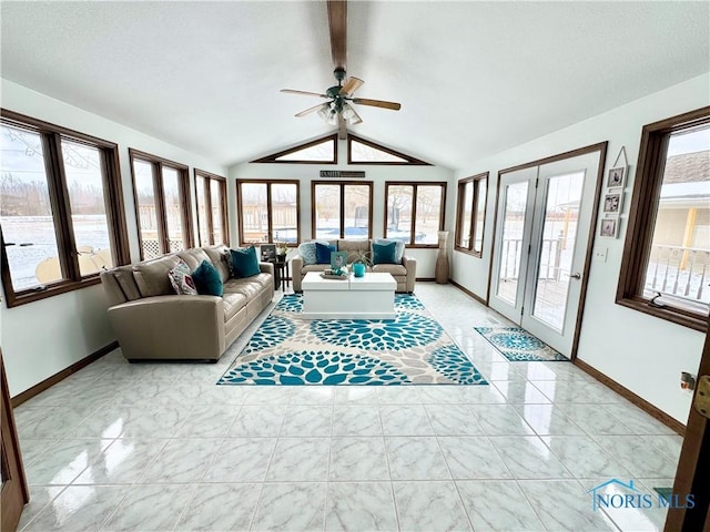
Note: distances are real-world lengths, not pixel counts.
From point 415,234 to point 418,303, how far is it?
2.08 meters

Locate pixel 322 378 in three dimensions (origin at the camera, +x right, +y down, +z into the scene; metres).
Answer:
(-0.28, 0.98, 2.71)

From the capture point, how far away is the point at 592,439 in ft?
6.64

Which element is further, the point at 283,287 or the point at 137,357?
the point at 283,287

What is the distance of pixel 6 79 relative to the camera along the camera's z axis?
2205 mm

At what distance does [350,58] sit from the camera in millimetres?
3211

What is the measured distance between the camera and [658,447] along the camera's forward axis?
1957 millimetres

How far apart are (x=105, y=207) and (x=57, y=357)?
5.06ft

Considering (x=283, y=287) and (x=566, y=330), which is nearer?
(x=566, y=330)

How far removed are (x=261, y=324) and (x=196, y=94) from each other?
8.60 ft

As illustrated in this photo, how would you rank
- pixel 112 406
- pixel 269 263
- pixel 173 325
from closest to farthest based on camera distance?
pixel 112 406, pixel 173 325, pixel 269 263

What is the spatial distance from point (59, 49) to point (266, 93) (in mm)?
1871

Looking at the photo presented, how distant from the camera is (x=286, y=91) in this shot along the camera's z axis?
9.40 feet

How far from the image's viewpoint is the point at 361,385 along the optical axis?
103 inches

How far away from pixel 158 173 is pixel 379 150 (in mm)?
3997

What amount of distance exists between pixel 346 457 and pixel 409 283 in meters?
3.90

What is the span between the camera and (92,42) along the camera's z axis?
2070 millimetres

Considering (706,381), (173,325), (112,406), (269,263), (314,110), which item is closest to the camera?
(706,381)

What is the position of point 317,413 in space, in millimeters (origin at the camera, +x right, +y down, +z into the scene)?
(-266, 1061, 2244)

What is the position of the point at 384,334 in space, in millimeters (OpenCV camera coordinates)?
(346, 803, 3688)

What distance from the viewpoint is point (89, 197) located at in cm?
309

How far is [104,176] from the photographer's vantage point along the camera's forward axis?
3281 millimetres
